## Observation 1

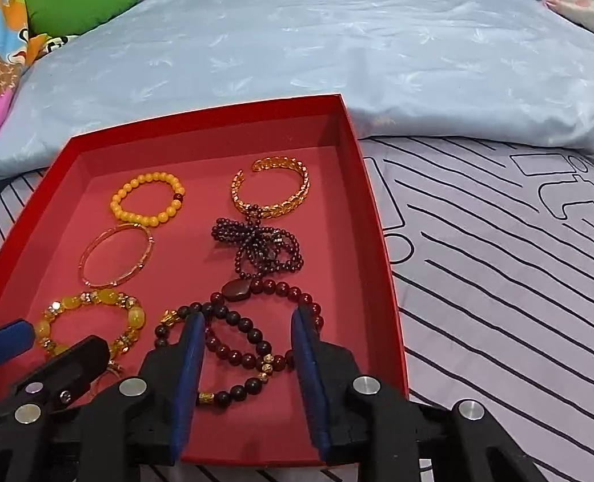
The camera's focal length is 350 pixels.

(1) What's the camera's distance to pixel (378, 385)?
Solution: 8.0 cm
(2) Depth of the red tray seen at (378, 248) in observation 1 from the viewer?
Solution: 16.2 cm
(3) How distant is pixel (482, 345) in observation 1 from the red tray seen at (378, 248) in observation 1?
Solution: 8.3 cm
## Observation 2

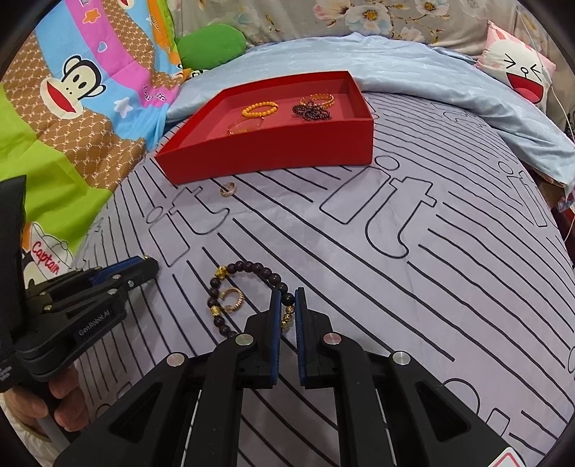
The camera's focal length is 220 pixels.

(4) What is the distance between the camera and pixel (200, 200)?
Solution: 22.3 cm
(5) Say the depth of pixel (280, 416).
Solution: 10.0 cm
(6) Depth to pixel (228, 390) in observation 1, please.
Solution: 16.5 cm
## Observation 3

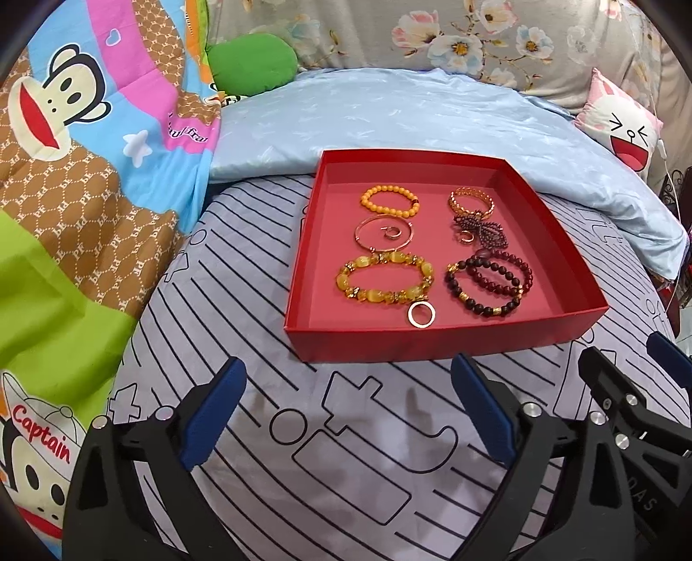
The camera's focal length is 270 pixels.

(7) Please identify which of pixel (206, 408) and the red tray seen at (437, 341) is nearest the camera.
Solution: pixel (206, 408)
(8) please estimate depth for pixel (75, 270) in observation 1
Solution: 22.4 cm
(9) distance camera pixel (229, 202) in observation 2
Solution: 21.0 cm
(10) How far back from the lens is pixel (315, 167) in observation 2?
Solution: 21.3 cm
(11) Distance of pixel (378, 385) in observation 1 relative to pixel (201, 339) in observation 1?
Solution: 5.8 cm
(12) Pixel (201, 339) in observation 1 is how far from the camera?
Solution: 10.8 cm
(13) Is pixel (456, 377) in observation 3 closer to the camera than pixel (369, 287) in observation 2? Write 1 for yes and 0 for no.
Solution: 1
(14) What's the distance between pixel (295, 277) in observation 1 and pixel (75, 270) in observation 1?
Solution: 16.2 cm
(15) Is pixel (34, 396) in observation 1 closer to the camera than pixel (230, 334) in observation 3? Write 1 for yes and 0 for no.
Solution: 1
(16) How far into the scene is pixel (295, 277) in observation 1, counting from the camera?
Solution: 20.8 cm
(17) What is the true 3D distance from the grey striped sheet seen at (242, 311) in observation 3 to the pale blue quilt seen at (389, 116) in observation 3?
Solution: 41.1 cm
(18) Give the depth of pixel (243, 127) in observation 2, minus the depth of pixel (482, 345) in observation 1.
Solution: 14.0 cm
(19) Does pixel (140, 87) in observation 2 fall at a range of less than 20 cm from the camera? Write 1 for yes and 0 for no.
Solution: 0
